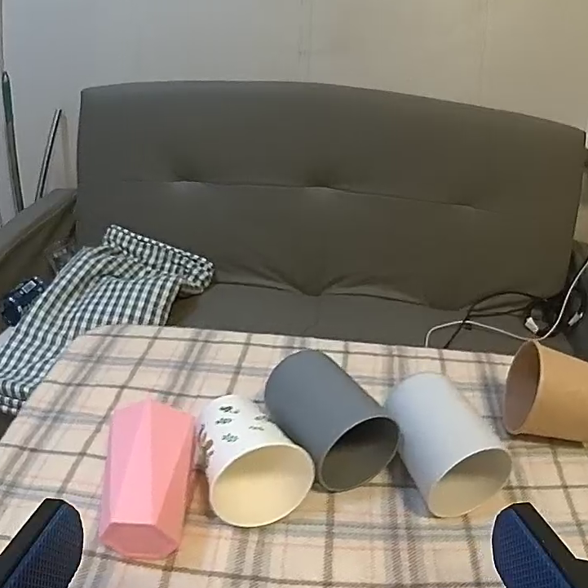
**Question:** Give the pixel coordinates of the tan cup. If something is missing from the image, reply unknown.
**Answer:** column 562, row 391

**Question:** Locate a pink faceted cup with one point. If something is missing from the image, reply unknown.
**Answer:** column 146, row 478

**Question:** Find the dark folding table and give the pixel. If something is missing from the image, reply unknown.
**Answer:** unknown

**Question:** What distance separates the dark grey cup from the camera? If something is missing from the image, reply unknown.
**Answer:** 13.5 inches

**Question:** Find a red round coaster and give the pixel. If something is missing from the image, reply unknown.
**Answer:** unknown

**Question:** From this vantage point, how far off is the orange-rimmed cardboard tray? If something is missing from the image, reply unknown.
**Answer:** unknown

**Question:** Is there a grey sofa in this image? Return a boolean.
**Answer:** true

